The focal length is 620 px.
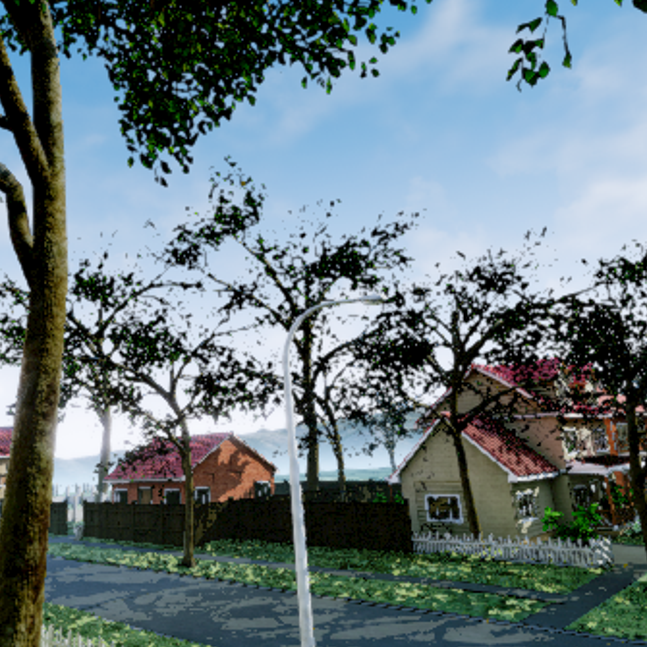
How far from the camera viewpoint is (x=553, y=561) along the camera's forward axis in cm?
2690

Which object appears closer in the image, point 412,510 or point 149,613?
point 149,613

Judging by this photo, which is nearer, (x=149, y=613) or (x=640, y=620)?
(x=640, y=620)

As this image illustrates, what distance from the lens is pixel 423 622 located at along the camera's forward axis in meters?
19.5

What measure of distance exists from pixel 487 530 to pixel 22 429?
25.6m

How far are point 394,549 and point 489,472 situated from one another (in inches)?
244

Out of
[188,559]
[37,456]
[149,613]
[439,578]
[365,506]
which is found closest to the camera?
[37,456]

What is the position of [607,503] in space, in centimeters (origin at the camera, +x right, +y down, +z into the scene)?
(1468, 960, 3640)

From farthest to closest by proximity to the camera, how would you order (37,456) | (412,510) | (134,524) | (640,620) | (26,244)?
(134,524) > (412,510) > (640,620) > (26,244) > (37,456)

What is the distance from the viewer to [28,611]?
12371mm

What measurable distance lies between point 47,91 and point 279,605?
18197mm

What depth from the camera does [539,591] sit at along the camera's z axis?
22.9 meters

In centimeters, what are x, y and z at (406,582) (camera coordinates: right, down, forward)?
(292, 995, 2484)

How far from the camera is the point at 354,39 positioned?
14.7 m

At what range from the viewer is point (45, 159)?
14.1 meters

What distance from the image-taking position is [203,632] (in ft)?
61.1

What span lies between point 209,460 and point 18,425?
36216 mm

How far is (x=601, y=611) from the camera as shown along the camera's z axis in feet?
66.9

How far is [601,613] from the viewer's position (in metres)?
20.3

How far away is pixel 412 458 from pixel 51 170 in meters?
26.4

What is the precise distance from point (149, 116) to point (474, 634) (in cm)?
1643

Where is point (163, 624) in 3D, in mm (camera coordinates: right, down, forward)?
(-5312, 9761, 19547)
